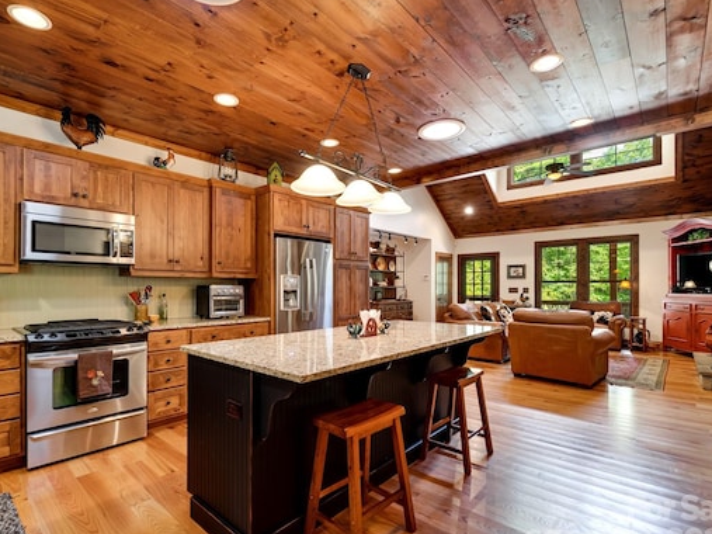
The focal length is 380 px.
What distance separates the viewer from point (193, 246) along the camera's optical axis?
3.68 meters

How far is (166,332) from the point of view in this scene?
3.17 meters

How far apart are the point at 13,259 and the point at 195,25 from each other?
2.14m

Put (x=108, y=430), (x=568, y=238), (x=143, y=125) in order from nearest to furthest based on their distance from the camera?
(x=108, y=430)
(x=143, y=125)
(x=568, y=238)

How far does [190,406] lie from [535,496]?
2.08m

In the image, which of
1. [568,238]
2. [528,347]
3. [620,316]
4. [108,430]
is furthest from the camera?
[568,238]

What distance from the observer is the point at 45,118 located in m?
2.97

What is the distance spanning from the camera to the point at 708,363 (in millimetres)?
5146

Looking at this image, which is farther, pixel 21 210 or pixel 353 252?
pixel 353 252

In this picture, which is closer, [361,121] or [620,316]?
[361,121]

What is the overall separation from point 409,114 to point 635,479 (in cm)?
312

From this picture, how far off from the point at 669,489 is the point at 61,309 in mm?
4589

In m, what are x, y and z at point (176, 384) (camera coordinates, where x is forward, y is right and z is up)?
(3.26, -1.64, -1.06)

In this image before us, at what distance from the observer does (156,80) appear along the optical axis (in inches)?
106

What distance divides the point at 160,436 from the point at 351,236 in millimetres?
3236

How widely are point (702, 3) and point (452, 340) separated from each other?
7.45 ft

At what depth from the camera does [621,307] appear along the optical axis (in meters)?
8.11

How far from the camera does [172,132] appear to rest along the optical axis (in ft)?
11.7

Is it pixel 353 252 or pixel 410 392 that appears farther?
pixel 353 252

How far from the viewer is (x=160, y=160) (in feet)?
11.8

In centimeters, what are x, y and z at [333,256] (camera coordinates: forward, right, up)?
(481, -31, 13)

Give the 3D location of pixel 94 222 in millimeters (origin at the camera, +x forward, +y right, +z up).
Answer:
(2958, -2178, 368)

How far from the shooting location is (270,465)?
1.74 metres
